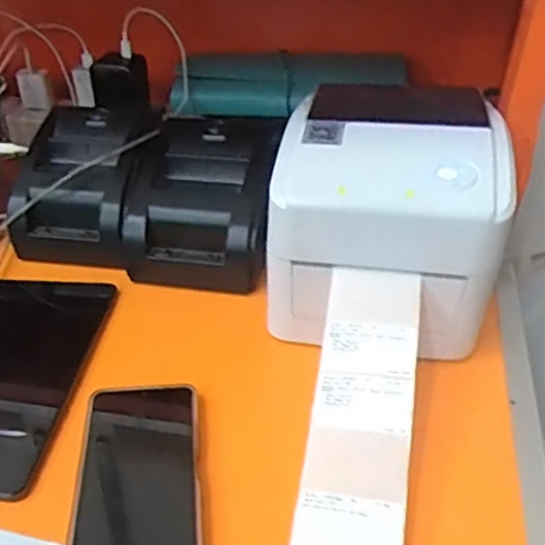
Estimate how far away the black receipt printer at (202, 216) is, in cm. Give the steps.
Opposite edges: (202, 116), (202, 290)
Actual span ~ 16.7 cm
Span in pixels = 290 - 116 = 174 px
Focal length ~ 640 px
Depth = focal length * actual span / span in pixels = 640 * 16.7 / 174 = 61.4 cm
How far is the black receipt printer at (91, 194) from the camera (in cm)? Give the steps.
Opposite edges: (83, 107), (83, 266)
Actual span ~ 16.3 cm
Span in pixels = 266 - 107 = 159 px
Depth = focal length * actual span / span in pixels = 640 * 16.3 / 159 = 65.6 cm
